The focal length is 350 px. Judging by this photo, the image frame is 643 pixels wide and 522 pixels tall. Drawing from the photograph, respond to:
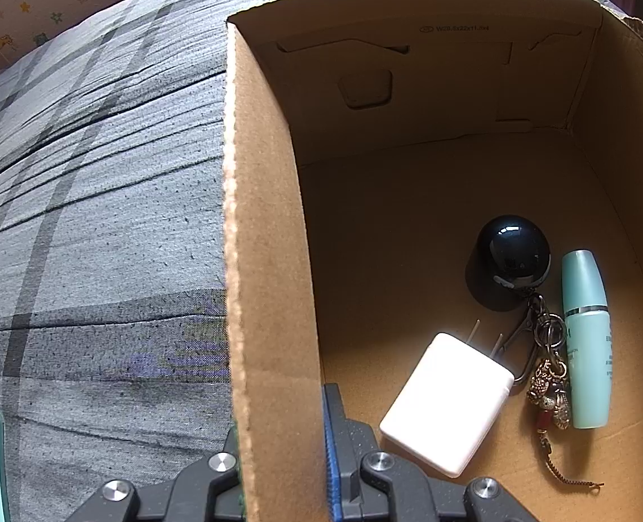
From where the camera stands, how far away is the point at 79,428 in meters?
0.156

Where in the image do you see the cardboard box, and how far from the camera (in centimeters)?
(414,87), 18.0 centimeters

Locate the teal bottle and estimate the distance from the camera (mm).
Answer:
(586, 340), 127 mm

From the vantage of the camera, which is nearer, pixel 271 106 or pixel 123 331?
pixel 271 106

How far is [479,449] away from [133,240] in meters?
0.248

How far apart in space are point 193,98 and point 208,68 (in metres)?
0.059

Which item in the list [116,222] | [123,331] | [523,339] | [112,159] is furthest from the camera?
[112,159]

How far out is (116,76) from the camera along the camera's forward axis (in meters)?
0.372

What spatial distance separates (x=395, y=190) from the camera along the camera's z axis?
0.662 feet

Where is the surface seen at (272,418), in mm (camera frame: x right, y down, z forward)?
(-10, 32, 66)

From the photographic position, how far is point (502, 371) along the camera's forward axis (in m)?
0.126

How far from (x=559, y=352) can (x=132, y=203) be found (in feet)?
0.977

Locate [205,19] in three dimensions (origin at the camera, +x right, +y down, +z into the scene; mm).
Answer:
(-157, -364, 400)

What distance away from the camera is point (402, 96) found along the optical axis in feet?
0.610

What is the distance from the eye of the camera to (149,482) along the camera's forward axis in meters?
0.139

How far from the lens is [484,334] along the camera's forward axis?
0.158 metres

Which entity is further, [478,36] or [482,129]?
[482,129]

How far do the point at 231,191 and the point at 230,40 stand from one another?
8.9 cm

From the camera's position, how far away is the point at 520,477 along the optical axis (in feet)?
0.406
